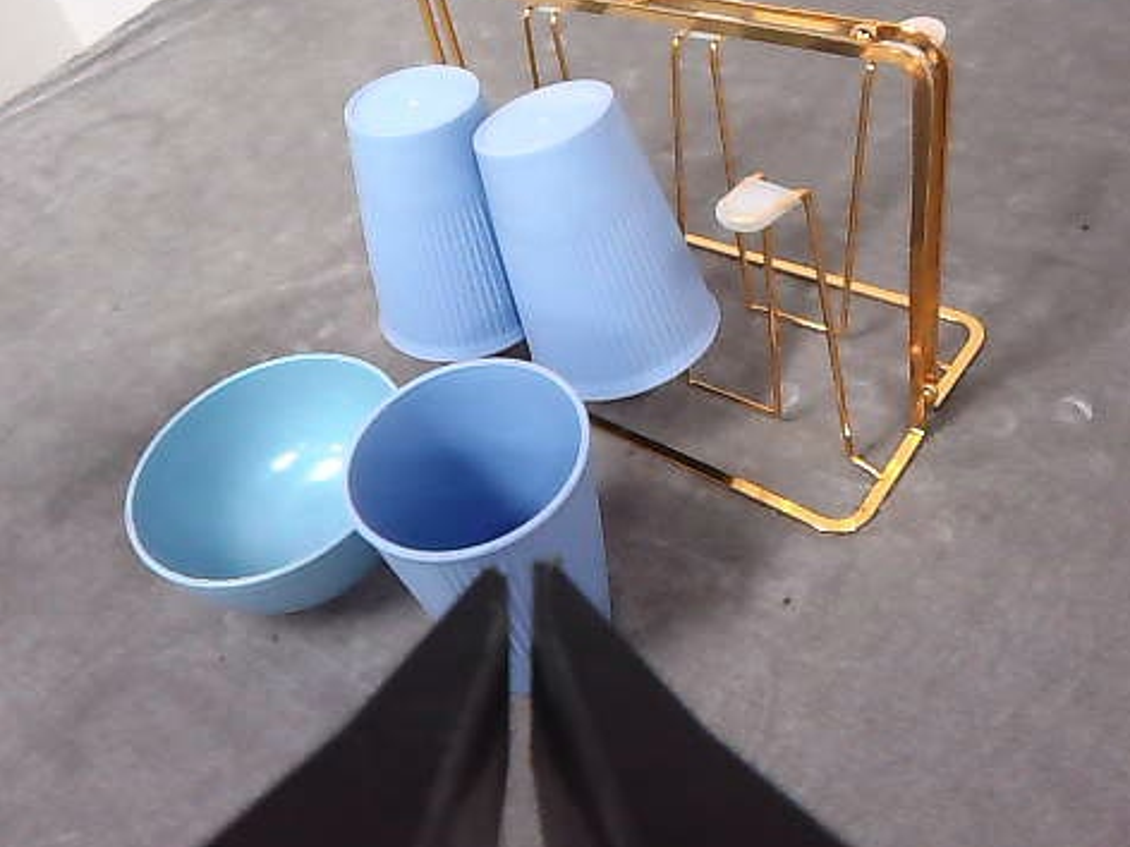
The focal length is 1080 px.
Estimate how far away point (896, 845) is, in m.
0.330
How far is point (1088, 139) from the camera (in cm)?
53.1
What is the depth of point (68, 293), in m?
0.675
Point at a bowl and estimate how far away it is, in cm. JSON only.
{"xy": [238, 513], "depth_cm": 48.0}
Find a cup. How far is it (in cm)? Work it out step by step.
Pixel: (472, 467)
Edge pixels: (397, 392), (605, 613)
Size in pixels = √((605 - 397)² + (613 - 392)²) = 303 px
Physical size ≈ 10.5 cm
Distance from the camera = focal length · physical size / size in pixels = 1080 · 10.5 / 303 = 37.4 cm
